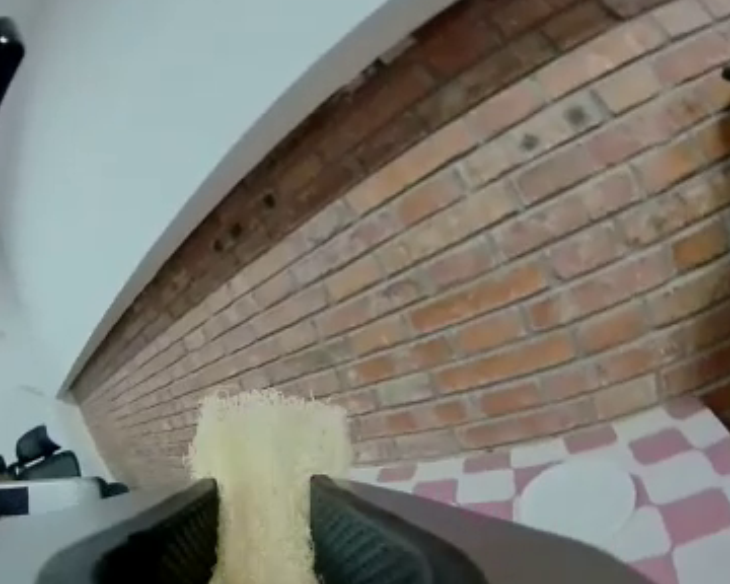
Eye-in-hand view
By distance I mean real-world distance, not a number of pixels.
A straight line from pixel x=149, y=236 to pixel x=404, y=248 would be 60.0 cm long.
A straight line from pixel x=536, y=209 to the sponge seen at x=262, y=526 would be 55.1 cm long.
A straight line from pixel x=35, y=90 to pixel x=82, y=173 would be 87.6 cm long.
A straight line from pixel x=161, y=268 to pixel x=270, y=487 would be 99.3 cm long.
The camera sees pixel x=35, y=90 at a depth of 82.2 cm.
Of the sponge seen at x=262, y=526 and pixel x=149, y=236, the shallower in depth is the sponge seen at x=262, y=526.
The difference in camera distance, pixel x=161, y=268 minus pixel x=404, y=248, is 27.7 cm.
